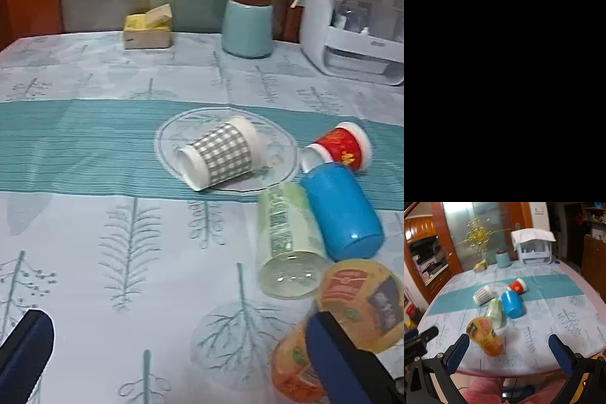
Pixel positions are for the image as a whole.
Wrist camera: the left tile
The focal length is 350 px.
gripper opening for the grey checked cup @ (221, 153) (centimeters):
6.8
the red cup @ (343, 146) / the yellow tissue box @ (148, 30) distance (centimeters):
55.5
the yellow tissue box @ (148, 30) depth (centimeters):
76.3
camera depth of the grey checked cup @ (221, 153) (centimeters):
42.3
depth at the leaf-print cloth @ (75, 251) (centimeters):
38.4
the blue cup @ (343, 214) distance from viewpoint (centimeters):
36.2
